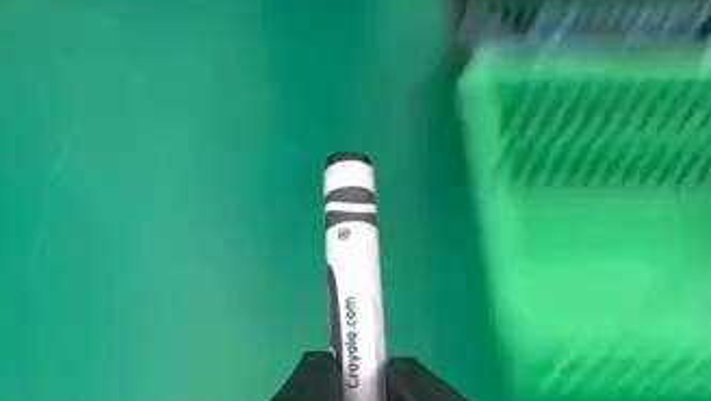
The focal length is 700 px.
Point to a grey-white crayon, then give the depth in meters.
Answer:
[345, 246], 0.109 meters

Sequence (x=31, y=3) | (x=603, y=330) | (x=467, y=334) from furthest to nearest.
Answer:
(x=31, y=3), (x=467, y=334), (x=603, y=330)

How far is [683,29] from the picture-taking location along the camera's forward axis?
1.108 feet

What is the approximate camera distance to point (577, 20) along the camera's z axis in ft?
1.11

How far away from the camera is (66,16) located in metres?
0.36

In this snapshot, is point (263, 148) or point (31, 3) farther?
point (31, 3)

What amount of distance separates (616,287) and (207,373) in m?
0.15

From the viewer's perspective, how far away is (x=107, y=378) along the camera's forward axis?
0.23 meters

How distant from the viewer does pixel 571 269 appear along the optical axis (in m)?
0.26

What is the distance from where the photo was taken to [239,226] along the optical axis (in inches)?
10.64

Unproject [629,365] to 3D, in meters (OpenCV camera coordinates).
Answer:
(0.078, 0.048, 0.204)

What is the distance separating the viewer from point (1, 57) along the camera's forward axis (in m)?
0.34

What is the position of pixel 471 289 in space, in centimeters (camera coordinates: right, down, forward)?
(4.1, 3.3, 25.7)

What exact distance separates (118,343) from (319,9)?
0.680 feet

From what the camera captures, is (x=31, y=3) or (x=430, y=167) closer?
(x=430, y=167)

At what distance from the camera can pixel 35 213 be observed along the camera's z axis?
10.64 inches

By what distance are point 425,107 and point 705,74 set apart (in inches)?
4.43
